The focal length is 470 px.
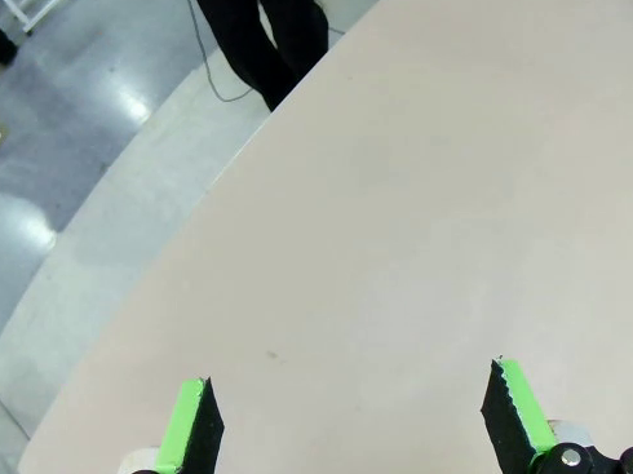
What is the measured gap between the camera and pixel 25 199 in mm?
1890

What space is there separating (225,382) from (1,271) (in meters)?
1.90

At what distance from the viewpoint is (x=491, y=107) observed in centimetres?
45.6

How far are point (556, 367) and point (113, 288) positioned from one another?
1.54 meters

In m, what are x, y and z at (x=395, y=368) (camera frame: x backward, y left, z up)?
(-0.385, -0.068, -0.112)

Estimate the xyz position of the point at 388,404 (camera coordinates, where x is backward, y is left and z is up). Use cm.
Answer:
(-37.5, -6.1, -14.1)

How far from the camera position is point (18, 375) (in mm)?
1557

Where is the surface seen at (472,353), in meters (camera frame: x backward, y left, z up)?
(-0.375, -0.132, -0.098)

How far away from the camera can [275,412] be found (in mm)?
394

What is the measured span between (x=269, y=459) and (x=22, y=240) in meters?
1.91

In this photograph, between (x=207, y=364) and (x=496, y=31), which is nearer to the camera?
(x=207, y=364)

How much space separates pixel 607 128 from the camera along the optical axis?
0.42m

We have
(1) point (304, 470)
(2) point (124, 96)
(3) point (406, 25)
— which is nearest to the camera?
(1) point (304, 470)

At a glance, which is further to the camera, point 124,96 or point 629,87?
point 124,96

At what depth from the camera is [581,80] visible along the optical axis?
1.457 feet

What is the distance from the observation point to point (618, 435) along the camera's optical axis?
1.037ft

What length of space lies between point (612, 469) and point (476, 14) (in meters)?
0.55

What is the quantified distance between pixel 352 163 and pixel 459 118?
0.12 meters

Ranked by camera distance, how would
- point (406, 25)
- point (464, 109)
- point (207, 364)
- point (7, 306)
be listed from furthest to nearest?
point (7, 306)
point (406, 25)
point (464, 109)
point (207, 364)

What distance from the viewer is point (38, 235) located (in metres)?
1.78

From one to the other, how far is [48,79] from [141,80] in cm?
74.3

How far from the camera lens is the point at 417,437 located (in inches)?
14.15

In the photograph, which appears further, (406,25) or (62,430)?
(406,25)
